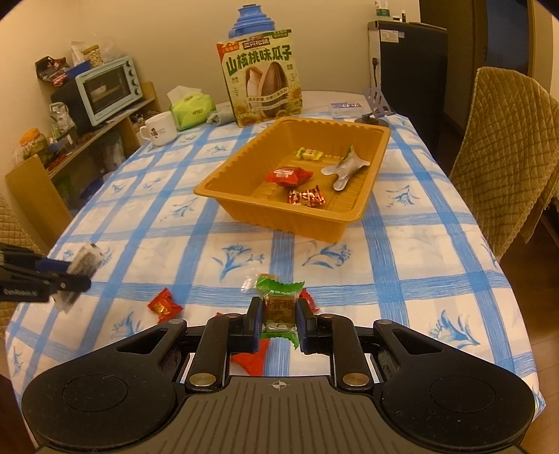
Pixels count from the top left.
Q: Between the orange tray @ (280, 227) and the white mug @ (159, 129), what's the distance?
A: The distance of the orange tray @ (280, 227) from the white mug @ (159, 129) is about 539 mm.
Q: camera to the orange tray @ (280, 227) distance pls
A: The orange tray @ (280, 227) appears at a camera distance of 335 mm.
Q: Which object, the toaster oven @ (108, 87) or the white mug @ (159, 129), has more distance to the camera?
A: Between the toaster oven @ (108, 87) and the white mug @ (159, 129), the object deeper in the scene is the toaster oven.
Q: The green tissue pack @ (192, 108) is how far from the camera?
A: Measured from the camera, the green tissue pack @ (192, 108) is 711 mm away.
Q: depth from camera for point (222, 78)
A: The picture puts point (222, 78) at a depth of 1188 mm.
